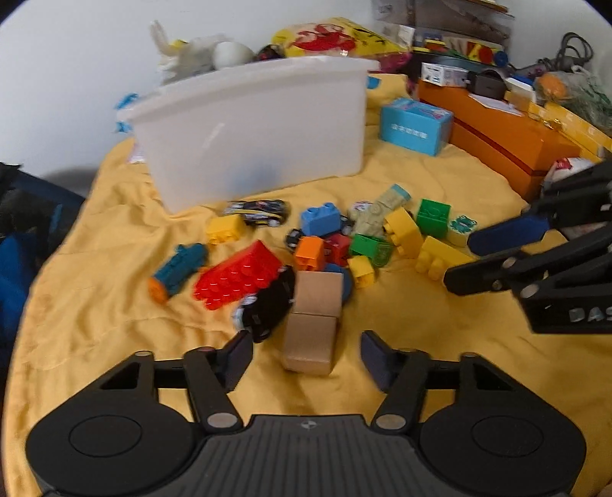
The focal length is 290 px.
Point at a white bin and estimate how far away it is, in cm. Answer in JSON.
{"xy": [230, 133], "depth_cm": 24.9}
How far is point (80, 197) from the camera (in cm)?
58.5
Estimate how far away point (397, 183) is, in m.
0.31
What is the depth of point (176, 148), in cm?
24.0
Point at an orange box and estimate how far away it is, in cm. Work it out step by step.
Position in the image: (309, 256)
Opposite edges: (295, 253), (324, 253)
Apparent size = 324 - 295 = 29 px
Actual size ~ 2.0 cm
Distance = focal length * actual size / apparent size = 290 * 2.0 / 29 = 20.0 cm
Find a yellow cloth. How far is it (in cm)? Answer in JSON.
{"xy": [90, 313], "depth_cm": 20.8}
